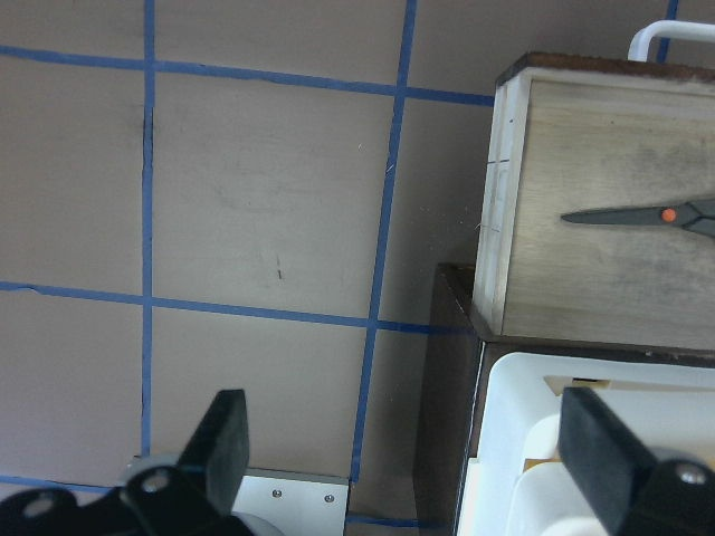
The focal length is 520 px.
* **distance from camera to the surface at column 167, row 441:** 23.2 in.
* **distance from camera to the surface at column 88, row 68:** 19.5 in.
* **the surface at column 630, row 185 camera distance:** 15.7 in.
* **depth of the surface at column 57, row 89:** 19.7 in.
